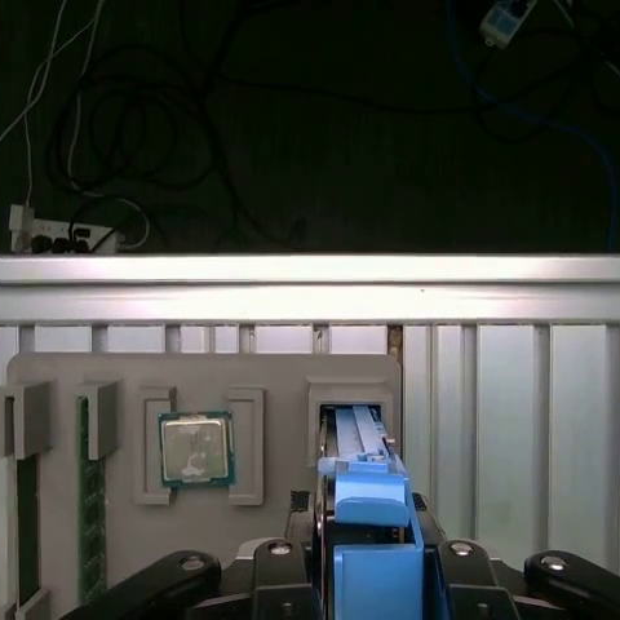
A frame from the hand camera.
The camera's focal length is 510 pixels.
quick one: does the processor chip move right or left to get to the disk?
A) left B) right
B) right
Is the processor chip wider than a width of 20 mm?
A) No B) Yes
B) Yes
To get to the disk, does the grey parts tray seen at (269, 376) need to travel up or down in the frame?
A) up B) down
B) down
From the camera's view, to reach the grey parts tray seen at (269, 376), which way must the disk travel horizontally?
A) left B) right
A) left
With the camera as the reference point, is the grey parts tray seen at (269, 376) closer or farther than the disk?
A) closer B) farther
B) farther
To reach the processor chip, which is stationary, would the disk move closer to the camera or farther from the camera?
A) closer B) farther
B) farther
